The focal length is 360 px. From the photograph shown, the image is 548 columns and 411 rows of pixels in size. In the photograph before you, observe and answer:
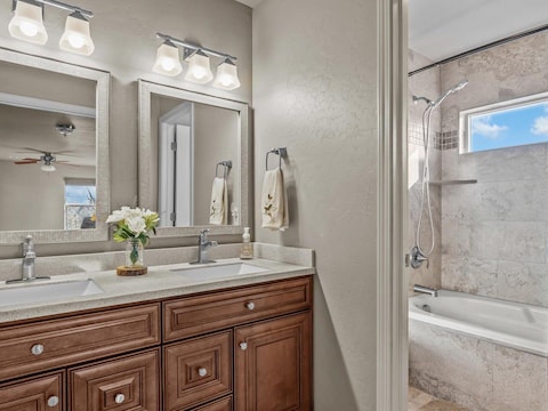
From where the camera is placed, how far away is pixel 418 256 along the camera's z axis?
2340 millimetres

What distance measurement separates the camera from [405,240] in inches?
62.6

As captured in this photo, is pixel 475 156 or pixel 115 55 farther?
pixel 475 156

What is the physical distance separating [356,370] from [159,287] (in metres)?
1.02

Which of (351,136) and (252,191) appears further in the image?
(252,191)

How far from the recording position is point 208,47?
7.18 feet

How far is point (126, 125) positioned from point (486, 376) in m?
2.42

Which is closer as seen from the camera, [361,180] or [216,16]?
[361,180]

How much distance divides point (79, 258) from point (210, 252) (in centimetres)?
71

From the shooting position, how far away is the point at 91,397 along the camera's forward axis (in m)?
1.24

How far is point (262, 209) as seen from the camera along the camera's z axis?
2210 millimetres

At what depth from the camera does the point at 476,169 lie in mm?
3003

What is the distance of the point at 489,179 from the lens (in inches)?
115

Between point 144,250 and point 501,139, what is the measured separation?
9.30 feet

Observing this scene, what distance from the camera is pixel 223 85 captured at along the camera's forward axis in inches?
85.7

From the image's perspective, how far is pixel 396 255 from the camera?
1575 millimetres

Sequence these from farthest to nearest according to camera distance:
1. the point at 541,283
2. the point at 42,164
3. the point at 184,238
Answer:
1. the point at 541,283
2. the point at 184,238
3. the point at 42,164

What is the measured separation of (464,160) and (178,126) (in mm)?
2417

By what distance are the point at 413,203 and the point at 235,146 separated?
5.24 ft

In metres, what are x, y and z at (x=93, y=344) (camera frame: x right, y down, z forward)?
(-0.64, 0.49, 1.24)

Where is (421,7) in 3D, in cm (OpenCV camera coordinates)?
(96, -128, 233)

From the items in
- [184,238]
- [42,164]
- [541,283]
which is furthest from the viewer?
[541,283]

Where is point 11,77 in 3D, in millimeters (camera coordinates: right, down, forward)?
(-1175, -575, 1579)
